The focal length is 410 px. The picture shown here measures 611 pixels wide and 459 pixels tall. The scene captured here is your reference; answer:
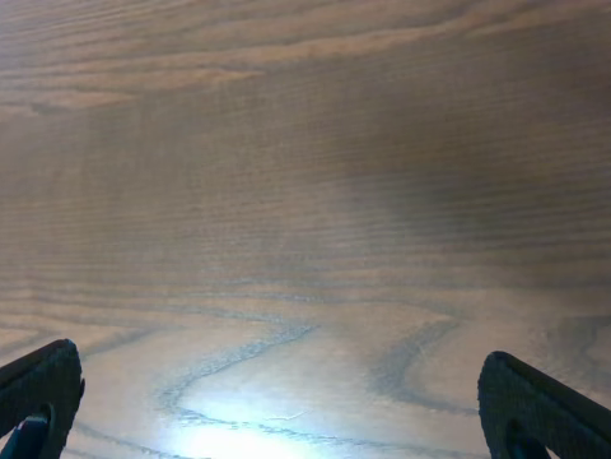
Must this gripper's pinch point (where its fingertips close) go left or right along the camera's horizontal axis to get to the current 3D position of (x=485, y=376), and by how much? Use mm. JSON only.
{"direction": "right", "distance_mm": 47}

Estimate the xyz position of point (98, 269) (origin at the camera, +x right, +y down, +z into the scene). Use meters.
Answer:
(-0.152, 0.030, 0.294)

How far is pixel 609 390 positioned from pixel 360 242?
14.8cm

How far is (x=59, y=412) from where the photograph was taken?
83mm

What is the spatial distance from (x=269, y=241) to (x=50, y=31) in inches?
11.38

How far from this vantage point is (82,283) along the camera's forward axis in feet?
0.966

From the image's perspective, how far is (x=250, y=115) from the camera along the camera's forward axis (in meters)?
0.295

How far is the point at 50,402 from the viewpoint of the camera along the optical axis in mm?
80

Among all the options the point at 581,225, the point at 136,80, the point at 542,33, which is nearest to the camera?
the point at 581,225

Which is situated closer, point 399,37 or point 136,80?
point 399,37

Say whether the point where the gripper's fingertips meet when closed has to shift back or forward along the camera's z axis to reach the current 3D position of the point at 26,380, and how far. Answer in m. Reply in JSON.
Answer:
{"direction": "back", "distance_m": 0.021}

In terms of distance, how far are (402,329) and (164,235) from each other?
0.172 metres

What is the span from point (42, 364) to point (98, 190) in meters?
0.259

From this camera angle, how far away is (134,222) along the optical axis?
29.6cm

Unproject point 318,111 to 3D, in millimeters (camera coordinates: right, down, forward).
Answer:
(9, -81, 285)

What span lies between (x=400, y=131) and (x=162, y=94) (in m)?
0.183

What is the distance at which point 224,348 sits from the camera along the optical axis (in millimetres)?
264

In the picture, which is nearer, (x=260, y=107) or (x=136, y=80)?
(x=260, y=107)

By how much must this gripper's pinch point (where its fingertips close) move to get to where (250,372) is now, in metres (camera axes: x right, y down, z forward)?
(-0.029, 0.055, 0.163)

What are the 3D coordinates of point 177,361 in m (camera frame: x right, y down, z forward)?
(-0.085, 0.087, 0.268)

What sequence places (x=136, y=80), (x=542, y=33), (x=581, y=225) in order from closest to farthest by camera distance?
(x=581, y=225) < (x=542, y=33) < (x=136, y=80)

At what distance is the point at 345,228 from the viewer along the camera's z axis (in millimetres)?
265

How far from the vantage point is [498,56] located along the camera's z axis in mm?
268

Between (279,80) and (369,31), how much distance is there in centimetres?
7.1

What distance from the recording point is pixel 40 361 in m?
0.079

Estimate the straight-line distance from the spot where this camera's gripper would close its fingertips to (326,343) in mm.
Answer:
162
